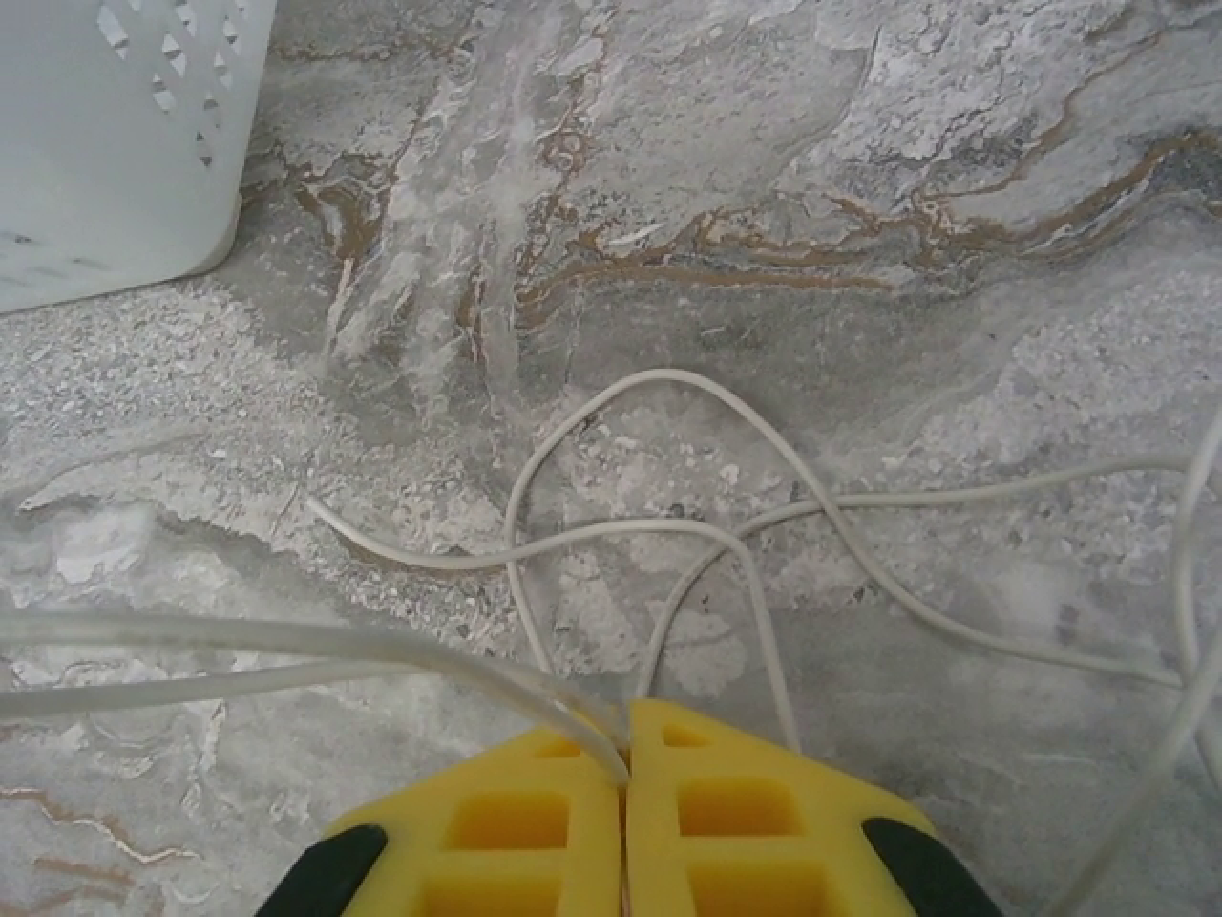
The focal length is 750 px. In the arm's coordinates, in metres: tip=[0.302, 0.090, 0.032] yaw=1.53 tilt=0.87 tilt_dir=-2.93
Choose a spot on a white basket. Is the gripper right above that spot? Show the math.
White basket: at (128, 96)
Spot straight below the gripper: (655, 745)
Error right in the image ≈ -0.077 m
Error up in the image ≈ 0.106 m
Image right, in the arm's axes = (cos(yaw), sin(yaw)) = (cos(1.53), sin(1.53)) = (0.041, 0.999)
Image up, in the arm's axes = (-sin(yaw), cos(yaw)) = (-0.999, 0.041)
Move = error right × image right + error up × image up = -0.077 × (0.041, 0.999) + 0.106 × (-0.999, 0.041) = (-0.109, -0.073) m
New position = tip + move = (0.302, 0.090) + (-0.109, -0.073) = (0.193, 0.017) m
Distance to move = √((-0.109)² + (-0.073)²) = 0.131 m
Lined up (within 0.02 m)? 0.131 ≥ 0.02, so no
